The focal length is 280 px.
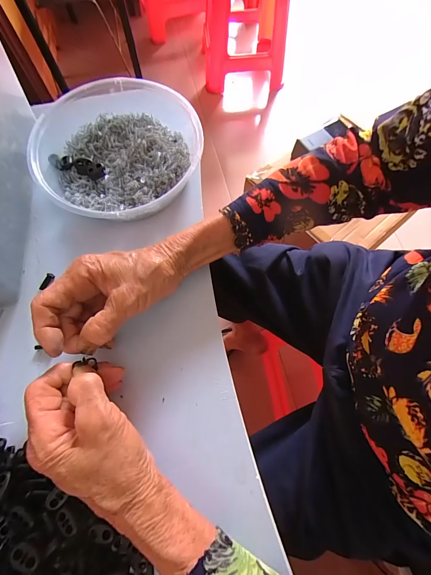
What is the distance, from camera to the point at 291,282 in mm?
436

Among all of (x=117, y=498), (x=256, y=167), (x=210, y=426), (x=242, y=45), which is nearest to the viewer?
(x=117, y=498)

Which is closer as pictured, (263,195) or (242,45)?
(263,195)

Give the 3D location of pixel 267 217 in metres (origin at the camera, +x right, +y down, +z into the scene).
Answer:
(0.052, -0.070, 0.276)

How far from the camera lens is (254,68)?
52.96 inches

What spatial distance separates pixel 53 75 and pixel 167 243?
1.50 m

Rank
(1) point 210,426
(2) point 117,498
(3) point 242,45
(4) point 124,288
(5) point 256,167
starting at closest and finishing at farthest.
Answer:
(2) point 117,498
(4) point 124,288
(1) point 210,426
(5) point 256,167
(3) point 242,45

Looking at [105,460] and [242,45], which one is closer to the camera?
[105,460]

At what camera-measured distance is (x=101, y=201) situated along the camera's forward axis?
31.1 cm

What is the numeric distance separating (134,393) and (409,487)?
304 millimetres

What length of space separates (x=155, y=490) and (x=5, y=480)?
128 mm

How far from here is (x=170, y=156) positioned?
320mm

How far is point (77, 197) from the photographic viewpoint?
0.31 meters

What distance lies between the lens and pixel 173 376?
10.36 inches

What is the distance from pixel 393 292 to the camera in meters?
0.33

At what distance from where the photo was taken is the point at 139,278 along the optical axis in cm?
22.5

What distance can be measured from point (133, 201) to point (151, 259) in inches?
4.67

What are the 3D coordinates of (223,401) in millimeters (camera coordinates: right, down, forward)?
(8, 105, 254)

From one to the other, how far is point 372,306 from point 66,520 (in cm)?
36.0

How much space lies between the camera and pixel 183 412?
25.0 cm

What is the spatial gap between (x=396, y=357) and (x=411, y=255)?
183 millimetres

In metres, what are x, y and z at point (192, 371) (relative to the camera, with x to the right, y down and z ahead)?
(-0.022, 0.081, 0.266)

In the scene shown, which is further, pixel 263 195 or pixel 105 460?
pixel 263 195
